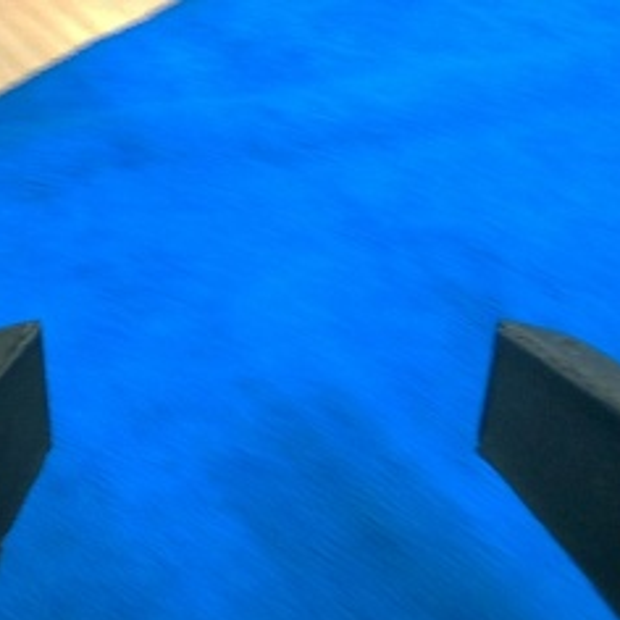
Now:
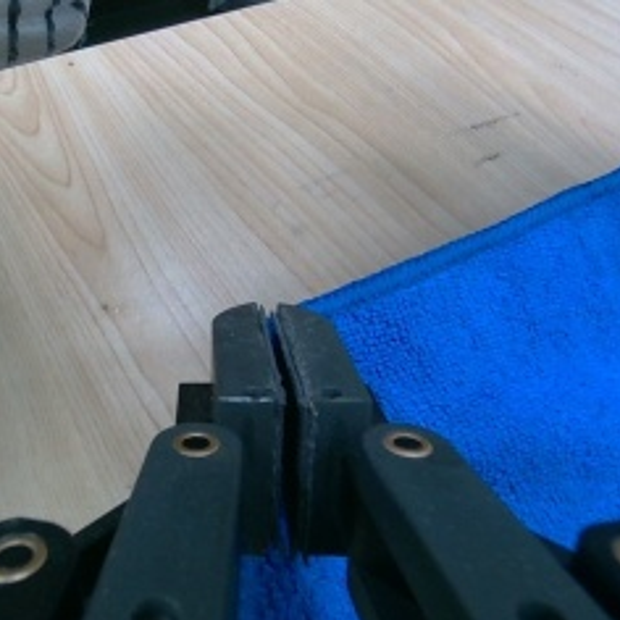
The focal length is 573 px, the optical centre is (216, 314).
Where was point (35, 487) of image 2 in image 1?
out of view
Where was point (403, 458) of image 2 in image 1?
on the gripper
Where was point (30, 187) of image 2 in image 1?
out of view
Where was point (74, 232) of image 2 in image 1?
out of view
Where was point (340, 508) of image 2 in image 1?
on the gripper
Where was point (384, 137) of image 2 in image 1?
out of view
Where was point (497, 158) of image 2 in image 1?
out of view
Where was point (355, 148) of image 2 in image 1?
out of view
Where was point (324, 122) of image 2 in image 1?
out of view
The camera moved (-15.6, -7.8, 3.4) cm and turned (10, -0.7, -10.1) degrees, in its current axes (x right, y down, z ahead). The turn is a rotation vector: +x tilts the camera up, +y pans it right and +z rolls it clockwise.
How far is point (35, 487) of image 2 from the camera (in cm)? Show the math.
Same point in image 1: out of view, so can't triangulate
Depth ≈ 16.2 cm
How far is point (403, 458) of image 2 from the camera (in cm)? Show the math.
Same point in image 1: it moves with the camera, so can't triangulate
Depth ≈ 6.7 cm
